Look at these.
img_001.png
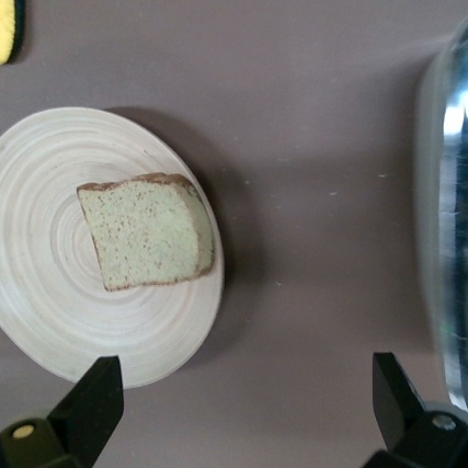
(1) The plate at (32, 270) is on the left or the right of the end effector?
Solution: Left
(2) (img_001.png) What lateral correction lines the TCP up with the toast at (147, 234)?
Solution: Left by 11.9 cm
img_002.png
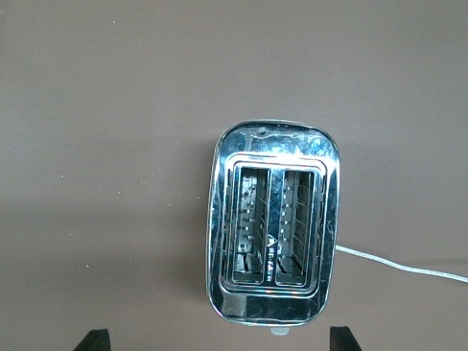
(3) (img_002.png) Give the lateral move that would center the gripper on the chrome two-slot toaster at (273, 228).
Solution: Right by 4.7 cm
